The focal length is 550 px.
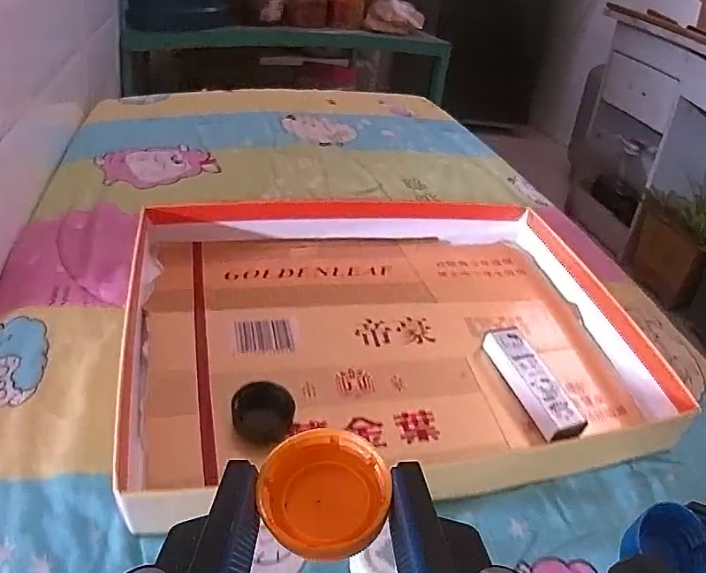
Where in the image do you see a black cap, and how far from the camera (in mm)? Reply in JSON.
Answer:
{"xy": [263, 411], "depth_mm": 248}

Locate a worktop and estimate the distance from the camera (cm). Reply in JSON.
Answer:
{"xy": [29, 526], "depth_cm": 18.8}

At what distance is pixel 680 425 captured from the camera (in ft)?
0.855

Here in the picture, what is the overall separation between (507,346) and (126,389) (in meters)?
0.210

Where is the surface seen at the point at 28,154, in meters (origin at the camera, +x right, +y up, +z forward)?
(-0.287, 0.125, 0.417)

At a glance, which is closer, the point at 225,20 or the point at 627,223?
the point at 225,20

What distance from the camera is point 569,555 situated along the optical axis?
0.213 m

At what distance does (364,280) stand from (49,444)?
0.727 feet

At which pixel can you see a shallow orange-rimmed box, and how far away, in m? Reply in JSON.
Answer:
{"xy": [595, 305], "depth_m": 0.353}

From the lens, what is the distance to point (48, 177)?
1.551 feet

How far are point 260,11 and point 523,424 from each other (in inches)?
48.60

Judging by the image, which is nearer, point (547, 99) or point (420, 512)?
point (420, 512)

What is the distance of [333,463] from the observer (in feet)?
0.403

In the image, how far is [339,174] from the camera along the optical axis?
51.4cm

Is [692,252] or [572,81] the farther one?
[572,81]

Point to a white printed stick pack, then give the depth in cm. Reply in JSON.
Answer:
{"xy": [535, 382], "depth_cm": 28.8}

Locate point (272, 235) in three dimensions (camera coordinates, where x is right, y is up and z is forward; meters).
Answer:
(-0.058, 0.037, 0.390)

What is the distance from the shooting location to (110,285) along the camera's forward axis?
1.087 ft

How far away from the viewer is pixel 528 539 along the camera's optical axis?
0.220m

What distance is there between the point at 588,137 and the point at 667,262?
1.817ft

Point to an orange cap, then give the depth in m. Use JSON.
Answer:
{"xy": [322, 506], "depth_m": 0.118}

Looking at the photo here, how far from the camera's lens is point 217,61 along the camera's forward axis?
6.158 feet
